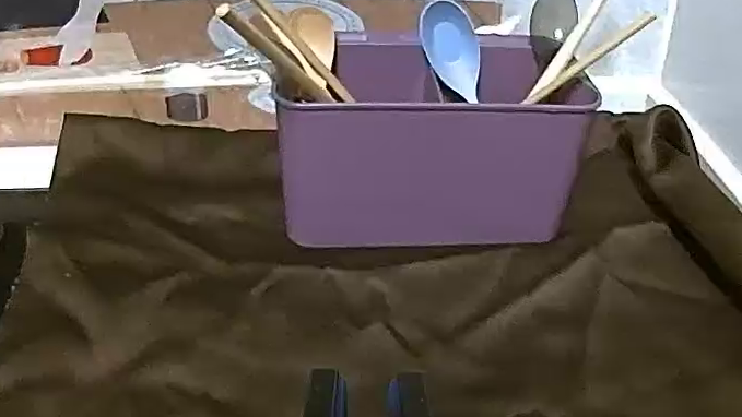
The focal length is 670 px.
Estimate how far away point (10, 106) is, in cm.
50.6
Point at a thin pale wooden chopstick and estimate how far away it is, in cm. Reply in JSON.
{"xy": [536, 98], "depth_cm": 40.4}
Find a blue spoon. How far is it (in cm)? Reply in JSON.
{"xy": [445, 28], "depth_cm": 40.5}
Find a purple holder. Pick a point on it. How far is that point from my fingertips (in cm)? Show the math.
Where the fingertips would meet: at (359, 388), depth ≈ 13.1 cm
Purple holder: at (397, 167), depth ≈ 38.7 cm
Forward = object depth − fingertip depth = 38.7 − 13.1 = 25.6 cm
Right of the fingertips ≈ 2.1 cm
Down from the fingertips ≈ -6.1 cm
Straight-line distance = √(forward² + right² + down²) = √(25.6² + 2.1² + (-6.1)²) = 26.4 cm
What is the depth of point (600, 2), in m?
0.406
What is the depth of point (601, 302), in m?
0.381
